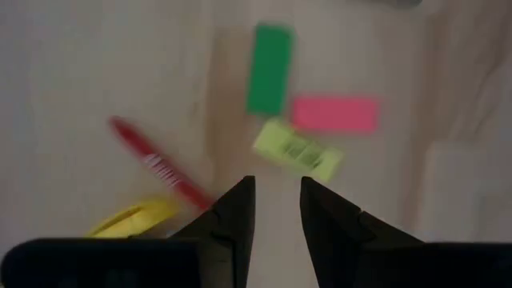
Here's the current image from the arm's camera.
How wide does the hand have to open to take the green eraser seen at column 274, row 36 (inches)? 0.8
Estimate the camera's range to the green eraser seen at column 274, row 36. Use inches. 5.6
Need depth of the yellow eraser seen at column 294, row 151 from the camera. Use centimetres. 15.2
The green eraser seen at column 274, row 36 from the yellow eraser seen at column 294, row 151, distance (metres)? 0.065
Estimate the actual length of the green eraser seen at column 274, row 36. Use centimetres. 4.8
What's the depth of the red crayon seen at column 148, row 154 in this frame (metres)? 0.142
